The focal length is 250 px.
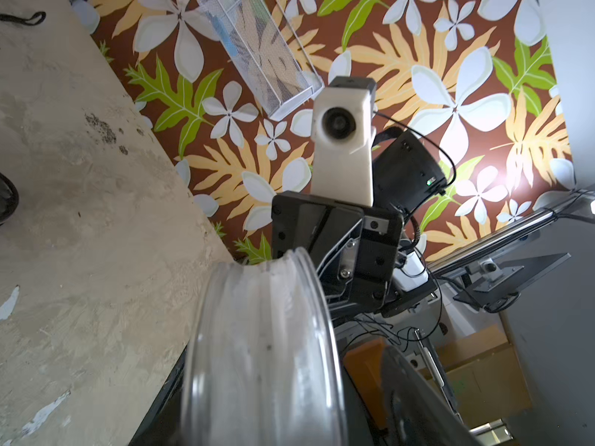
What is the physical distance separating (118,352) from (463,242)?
83.2cm

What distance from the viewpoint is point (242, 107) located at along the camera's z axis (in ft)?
2.156

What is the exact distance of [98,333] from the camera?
0.314m

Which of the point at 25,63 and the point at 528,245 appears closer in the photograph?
the point at 25,63

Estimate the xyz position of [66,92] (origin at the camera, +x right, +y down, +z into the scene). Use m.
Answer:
(-0.390, -0.207, 0.433)

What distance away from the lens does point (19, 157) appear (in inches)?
12.66

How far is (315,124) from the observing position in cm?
16.0

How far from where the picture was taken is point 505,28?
0.569 meters

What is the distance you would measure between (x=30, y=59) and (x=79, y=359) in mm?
432

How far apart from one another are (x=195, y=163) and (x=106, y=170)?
0.933 feet

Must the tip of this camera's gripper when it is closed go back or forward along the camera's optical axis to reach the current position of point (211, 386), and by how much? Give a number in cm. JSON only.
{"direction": "back", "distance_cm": 3.7}

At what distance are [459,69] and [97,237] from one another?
811mm

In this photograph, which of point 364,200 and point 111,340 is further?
point 111,340

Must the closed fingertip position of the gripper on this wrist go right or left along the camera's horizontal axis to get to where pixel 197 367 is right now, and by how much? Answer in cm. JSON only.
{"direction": "left", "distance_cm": 2.7}

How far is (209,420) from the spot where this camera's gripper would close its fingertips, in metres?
0.046

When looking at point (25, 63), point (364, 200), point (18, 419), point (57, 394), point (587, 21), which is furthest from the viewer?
point (587, 21)

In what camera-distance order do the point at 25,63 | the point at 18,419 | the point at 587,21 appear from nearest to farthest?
the point at 18,419, the point at 25,63, the point at 587,21

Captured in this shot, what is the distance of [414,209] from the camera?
9.80 inches

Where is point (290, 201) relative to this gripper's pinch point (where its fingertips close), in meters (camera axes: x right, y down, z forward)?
(-0.008, -0.064, 0.090)

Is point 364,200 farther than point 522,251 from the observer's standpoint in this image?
No

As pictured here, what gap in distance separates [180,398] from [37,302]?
0.319 metres

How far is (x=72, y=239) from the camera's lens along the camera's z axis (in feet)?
1.101

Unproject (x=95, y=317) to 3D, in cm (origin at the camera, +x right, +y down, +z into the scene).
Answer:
(-24.9, 10.9, 31.8)

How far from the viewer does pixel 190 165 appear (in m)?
0.711

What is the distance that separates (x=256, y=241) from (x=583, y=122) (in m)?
0.931

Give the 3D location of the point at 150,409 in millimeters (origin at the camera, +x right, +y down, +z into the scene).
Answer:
(-188, 224, 330)

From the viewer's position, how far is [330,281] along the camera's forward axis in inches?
7.02
